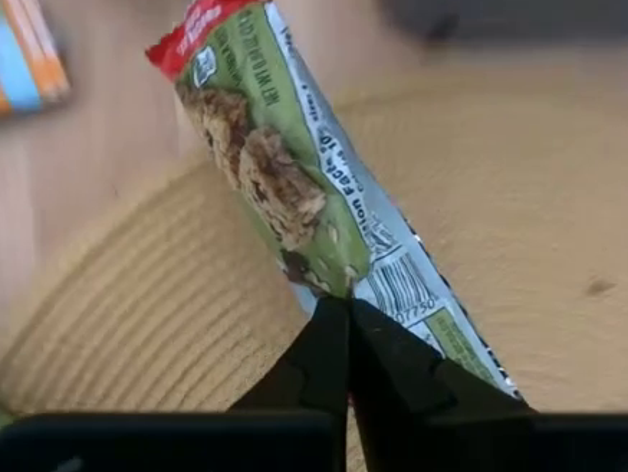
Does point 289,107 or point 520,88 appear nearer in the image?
point 289,107

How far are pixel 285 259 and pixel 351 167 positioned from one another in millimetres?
27

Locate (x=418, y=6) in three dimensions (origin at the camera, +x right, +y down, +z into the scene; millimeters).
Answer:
(37, -82, 166)

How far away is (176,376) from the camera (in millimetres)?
144

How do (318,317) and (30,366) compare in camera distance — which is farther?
(30,366)

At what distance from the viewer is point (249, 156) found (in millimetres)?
113

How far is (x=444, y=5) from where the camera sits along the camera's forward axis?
0.167 m

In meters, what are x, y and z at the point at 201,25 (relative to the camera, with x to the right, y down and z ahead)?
(-0.028, -0.053, 0.115)

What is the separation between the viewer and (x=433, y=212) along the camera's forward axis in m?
0.158

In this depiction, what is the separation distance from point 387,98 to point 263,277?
0.075 metres

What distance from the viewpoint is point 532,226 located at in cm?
16.1

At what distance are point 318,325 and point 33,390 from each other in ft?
0.353

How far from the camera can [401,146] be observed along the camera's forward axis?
0.524 ft

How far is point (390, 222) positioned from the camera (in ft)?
0.370

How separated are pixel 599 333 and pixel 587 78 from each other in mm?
91

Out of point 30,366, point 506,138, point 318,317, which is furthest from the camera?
point 506,138

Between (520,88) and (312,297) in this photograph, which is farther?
(520,88)

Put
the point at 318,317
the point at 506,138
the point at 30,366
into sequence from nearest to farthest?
the point at 318,317
the point at 30,366
the point at 506,138

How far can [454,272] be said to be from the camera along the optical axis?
0.157 m

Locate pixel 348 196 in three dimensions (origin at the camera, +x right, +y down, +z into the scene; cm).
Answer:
(0.8, -0.9, 10.9)

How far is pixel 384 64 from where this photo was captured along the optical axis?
0.163m

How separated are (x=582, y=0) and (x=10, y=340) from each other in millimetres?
231

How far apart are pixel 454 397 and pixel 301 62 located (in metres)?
0.084
